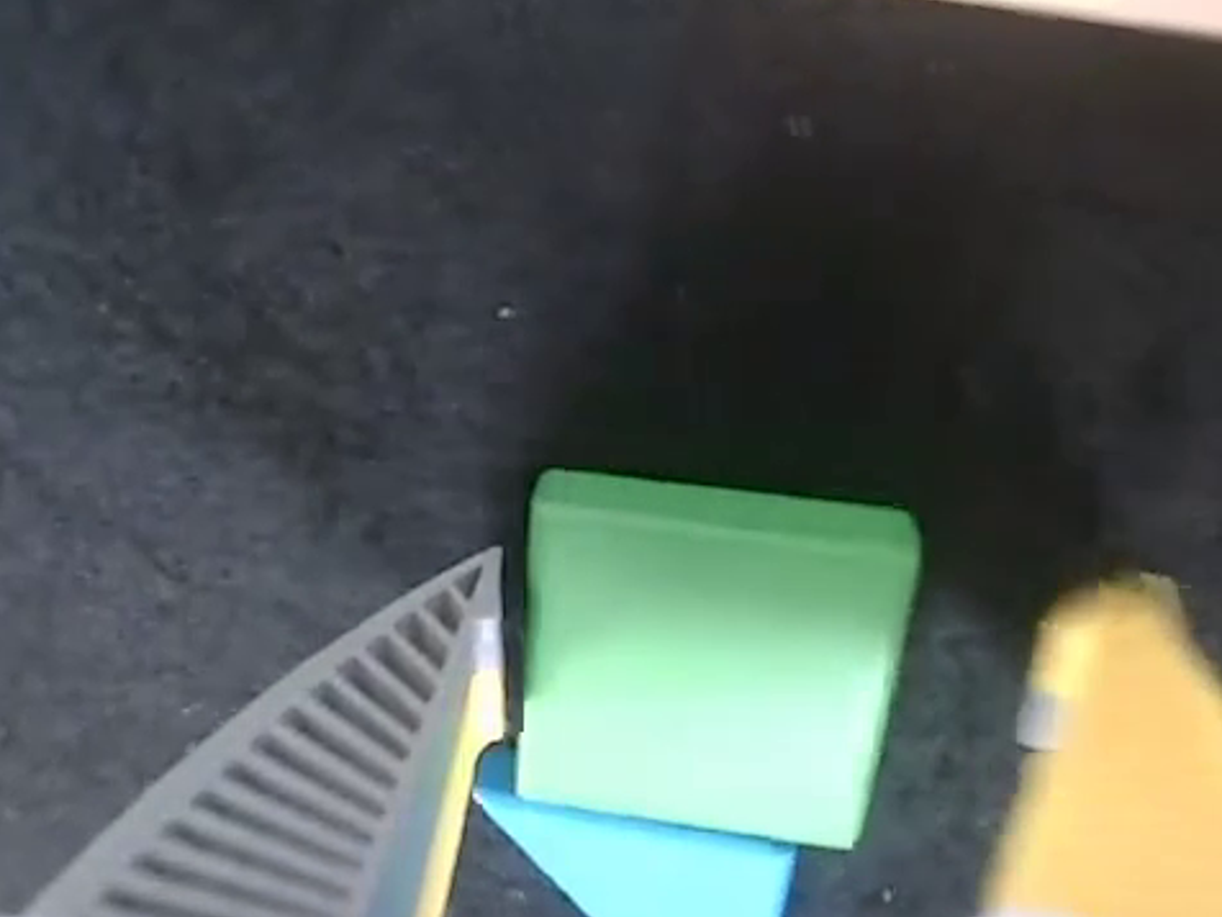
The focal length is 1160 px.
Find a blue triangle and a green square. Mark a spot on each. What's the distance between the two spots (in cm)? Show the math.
Blue triangle: at (689, 900), depth: about 11.6 cm
Green square: at (717, 630), depth: about 10.3 cm
Difference across the image: about 2.9 cm
Depth difference = 11.6 - 10.3 = 1.3 cm
Straight-line distance = sqrt(difference across the image^2 + depth difference^2) = sqrt(2.9^2 + 1.3^2) = 3.2 cm
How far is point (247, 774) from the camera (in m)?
0.092
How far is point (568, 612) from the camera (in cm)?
10.4
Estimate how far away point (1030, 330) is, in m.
0.096
